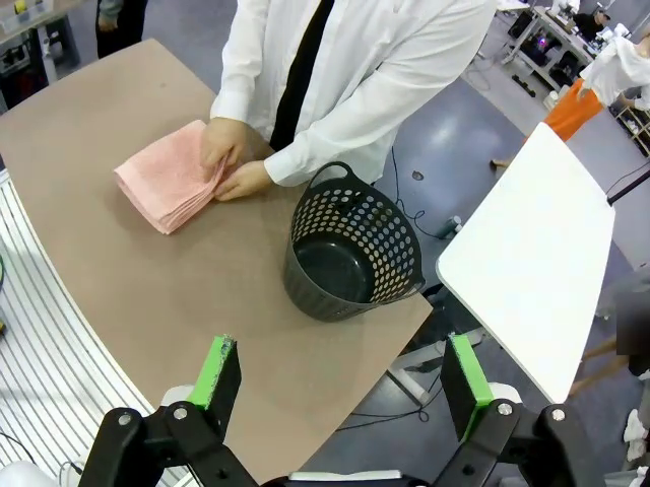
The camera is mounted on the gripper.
> How far away does the basket at pixel (350, 247) sit from the point where this was shot? I need it in centimeters. Leave out the unit.
82.2
> Can you tell me whether pixel (549, 157) or pixel (301, 358) is closer to the camera?
pixel (301, 358)
> Does pixel (137, 87) fall at a range of less than 200 centimetres from the camera? Write 1 for yes and 0 for no.
1
> Need depth of the towel at pixel (168, 176) from the camera. I need it in centimeters. Leave out the unit.
72.6
